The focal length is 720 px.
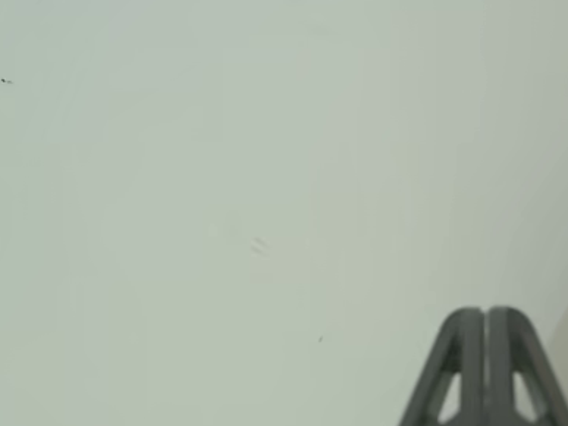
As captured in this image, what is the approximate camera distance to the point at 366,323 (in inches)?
29.88

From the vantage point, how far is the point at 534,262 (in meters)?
0.668

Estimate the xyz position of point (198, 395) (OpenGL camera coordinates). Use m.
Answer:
(-0.098, -0.214, -0.875)

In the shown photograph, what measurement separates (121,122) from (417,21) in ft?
0.951

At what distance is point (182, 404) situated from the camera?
0.889 meters

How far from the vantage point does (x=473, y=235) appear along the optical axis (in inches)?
26.44

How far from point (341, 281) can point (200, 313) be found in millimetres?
165

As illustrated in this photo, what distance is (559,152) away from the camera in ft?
1.994

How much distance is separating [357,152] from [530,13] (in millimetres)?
195

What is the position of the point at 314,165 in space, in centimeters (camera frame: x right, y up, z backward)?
(2.9, 4.4, -68.2)

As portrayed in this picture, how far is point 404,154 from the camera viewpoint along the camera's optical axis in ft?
2.139

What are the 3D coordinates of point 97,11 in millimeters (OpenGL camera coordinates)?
(-148, 165, -673)

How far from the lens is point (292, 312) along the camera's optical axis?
0.776m

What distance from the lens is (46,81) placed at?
0.721 metres

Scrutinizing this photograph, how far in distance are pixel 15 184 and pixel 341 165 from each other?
325 mm

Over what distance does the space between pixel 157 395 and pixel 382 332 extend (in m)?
0.293

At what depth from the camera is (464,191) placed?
2.141 feet
